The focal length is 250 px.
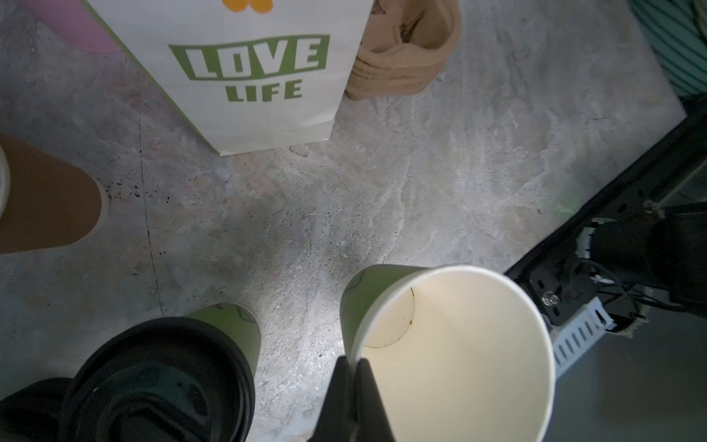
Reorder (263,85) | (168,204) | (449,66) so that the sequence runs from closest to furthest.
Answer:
1. (263,85)
2. (168,204)
3. (449,66)

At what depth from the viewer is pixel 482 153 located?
0.944ft

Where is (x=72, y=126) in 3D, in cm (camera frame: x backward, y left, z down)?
(-22.2, 24.7, -8.5)

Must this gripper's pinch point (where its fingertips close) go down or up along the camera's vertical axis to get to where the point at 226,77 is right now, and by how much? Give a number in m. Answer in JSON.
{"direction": "up", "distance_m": 0.126}

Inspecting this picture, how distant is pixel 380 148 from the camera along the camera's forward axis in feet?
0.88

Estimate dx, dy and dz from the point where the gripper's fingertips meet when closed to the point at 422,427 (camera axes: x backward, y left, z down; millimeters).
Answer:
(-32, -39, 44)

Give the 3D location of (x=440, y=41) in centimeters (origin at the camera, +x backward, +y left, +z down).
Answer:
(-20.4, -7.6, -14.3)

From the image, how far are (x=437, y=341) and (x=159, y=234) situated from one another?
0.25m

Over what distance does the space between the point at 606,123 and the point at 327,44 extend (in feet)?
1.29

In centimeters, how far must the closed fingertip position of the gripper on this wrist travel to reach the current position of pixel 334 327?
16.3

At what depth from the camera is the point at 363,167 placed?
0.865ft

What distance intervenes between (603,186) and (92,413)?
0.50m

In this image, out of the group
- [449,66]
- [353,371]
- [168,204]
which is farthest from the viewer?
[449,66]

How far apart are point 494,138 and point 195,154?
1.066 feet

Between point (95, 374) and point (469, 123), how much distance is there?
0.36m

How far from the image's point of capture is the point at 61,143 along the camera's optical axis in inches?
8.65

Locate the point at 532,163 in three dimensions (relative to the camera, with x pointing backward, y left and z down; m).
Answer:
(-0.298, -0.222, -0.072)

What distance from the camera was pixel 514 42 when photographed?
11.89 inches

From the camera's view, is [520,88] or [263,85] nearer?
[263,85]

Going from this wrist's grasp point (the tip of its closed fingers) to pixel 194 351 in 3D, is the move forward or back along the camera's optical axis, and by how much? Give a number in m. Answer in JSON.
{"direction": "forward", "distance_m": 0.033}

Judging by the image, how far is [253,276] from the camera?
0.789 ft

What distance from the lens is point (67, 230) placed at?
0.618ft

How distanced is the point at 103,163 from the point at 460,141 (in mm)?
357

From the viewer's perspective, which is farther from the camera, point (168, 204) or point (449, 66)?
point (449, 66)

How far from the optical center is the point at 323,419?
0.210ft

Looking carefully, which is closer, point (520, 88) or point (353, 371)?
point (353, 371)

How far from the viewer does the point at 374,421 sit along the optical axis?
0.207 ft
